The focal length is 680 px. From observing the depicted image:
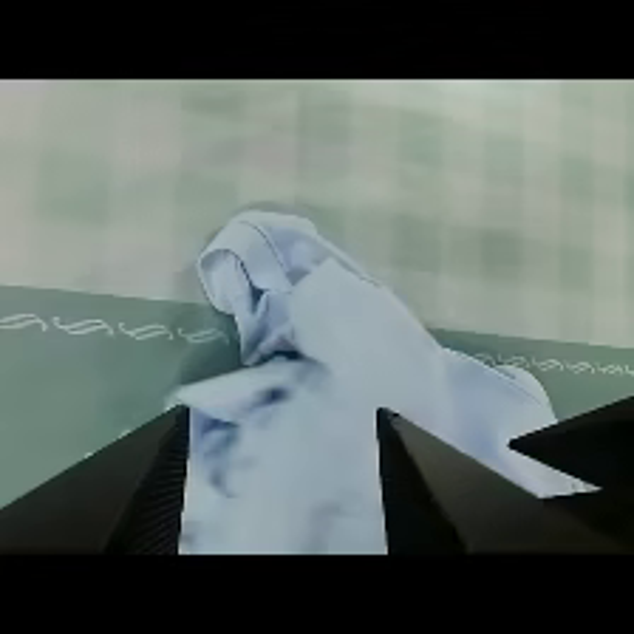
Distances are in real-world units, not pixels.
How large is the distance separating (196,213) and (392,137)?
15.8 centimetres

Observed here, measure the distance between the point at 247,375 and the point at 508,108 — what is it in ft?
0.996

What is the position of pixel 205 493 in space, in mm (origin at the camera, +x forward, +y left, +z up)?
(388, 52, -95)

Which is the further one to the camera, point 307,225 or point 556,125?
point 556,125

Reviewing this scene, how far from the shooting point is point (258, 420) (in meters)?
0.397

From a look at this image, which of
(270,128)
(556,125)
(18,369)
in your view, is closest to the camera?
(18,369)

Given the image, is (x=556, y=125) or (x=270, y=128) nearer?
(x=270, y=128)

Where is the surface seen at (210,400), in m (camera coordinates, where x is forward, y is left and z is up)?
(0.385, 0.048, -0.041)

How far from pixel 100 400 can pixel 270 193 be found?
0.164 metres

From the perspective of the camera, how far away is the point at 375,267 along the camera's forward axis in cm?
45.8

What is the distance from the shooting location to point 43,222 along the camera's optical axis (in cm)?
36.7

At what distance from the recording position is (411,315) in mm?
466

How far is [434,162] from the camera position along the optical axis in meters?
0.489

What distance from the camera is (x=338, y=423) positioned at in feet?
1.355

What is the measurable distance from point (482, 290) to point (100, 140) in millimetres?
283

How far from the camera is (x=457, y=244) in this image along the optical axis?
0.491 meters

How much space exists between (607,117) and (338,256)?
29.8cm

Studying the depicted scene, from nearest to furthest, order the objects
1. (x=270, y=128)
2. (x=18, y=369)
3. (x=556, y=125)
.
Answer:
(x=18, y=369)
(x=270, y=128)
(x=556, y=125)

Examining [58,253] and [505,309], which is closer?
[58,253]

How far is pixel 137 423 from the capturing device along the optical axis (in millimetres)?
378

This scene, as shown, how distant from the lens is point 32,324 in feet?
1.179

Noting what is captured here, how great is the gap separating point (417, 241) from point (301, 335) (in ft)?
0.406

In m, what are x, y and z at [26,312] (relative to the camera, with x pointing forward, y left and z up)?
(0.358, 0.142, 0.008)
